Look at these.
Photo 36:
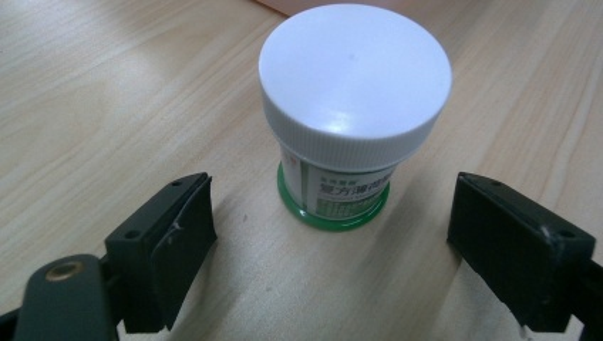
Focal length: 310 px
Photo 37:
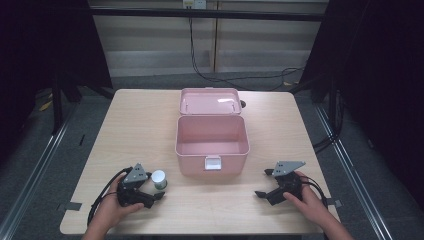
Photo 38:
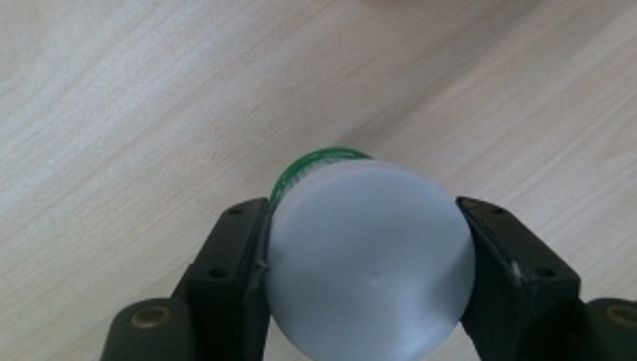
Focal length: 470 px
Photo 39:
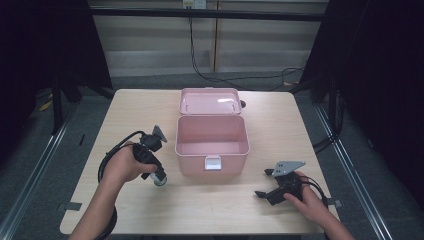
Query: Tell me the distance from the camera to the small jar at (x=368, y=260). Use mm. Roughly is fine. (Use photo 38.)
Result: approx. 84 mm
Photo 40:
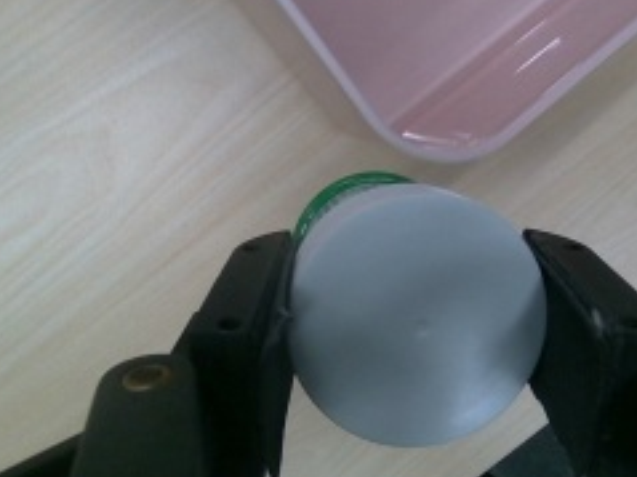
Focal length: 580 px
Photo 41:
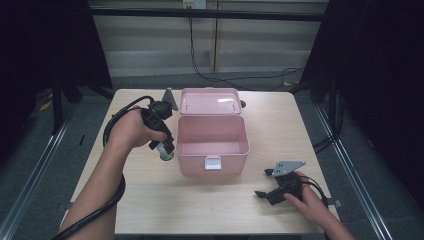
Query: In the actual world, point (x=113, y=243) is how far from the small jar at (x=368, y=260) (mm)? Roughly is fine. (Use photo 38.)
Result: approx. 121 mm
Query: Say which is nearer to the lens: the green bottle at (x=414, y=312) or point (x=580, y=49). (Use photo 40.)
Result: the green bottle at (x=414, y=312)
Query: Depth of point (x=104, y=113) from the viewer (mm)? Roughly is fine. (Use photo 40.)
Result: approx. 255 mm
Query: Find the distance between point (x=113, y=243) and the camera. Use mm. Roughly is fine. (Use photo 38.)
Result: approx. 170 mm
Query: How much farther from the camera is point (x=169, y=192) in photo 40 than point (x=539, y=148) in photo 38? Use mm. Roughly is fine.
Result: 65 mm
